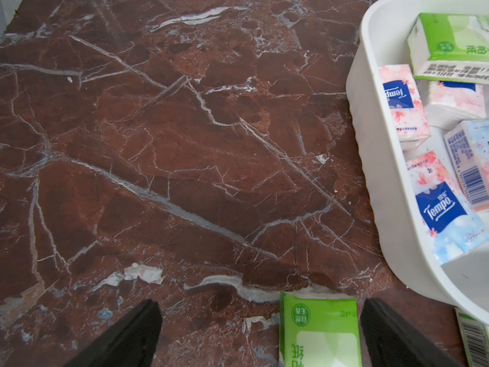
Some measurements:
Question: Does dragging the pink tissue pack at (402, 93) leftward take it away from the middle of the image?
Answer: no

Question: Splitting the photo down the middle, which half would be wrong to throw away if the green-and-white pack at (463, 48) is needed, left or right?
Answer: right

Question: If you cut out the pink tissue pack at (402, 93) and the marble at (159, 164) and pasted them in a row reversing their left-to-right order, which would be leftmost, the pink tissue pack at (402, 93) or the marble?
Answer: the pink tissue pack

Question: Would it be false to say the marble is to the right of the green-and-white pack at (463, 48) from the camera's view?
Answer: yes

